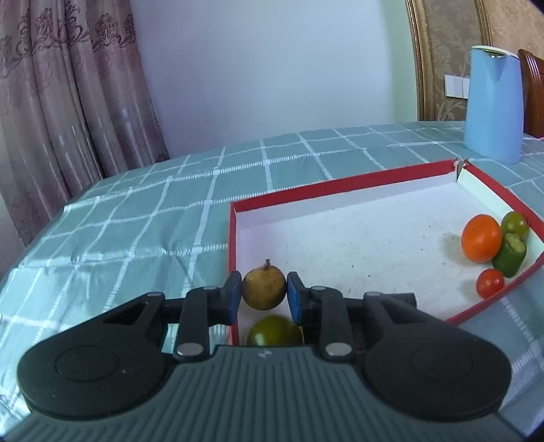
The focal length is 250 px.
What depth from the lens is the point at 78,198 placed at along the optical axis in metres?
0.504

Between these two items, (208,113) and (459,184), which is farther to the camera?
(208,113)

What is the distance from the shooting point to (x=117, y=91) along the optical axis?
890 millimetres

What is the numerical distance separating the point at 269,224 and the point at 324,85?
2.886ft

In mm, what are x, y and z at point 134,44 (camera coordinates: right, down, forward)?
(-637, -827, 899)

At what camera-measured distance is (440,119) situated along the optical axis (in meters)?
0.781

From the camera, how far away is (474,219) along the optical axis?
16.9 cm

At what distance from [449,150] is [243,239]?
0.422 meters

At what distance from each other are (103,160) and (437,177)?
102.9 centimetres

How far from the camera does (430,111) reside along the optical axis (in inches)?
30.25

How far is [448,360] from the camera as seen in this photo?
0.045 m

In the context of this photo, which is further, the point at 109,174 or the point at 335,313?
the point at 109,174

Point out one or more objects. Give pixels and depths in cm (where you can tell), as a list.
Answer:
- red cherry tomato (490, 283)
- light blue kettle (493, 105)
- green tomato (274, 330): 12.9 cm
- brown longan (264, 289): 12.9 cm
- green checked tablecloth (153, 221): 32.6 cm
- red tray (340, 189): 27.0 cm

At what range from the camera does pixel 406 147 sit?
41.5cm

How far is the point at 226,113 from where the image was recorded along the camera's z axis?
106.4 cm

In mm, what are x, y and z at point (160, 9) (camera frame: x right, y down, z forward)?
(-486, -957, 805)

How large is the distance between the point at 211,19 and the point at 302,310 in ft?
3.840

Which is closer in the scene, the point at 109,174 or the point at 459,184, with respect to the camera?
the point at 459,184
